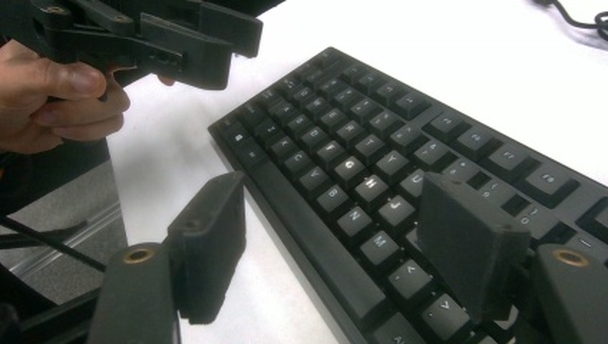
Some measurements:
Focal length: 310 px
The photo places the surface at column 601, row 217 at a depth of 12.3 centimeters.
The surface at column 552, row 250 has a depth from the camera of 6.3 centimeters.
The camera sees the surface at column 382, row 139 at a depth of 18.8 centimeters.
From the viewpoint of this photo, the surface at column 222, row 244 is 7.9 centimeters away.
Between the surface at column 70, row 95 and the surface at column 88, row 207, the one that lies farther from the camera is the surface at column 88, row 207.
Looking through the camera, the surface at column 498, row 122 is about 19.5 centimeters away.
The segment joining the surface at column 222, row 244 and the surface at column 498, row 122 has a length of 19.1 centimeters.
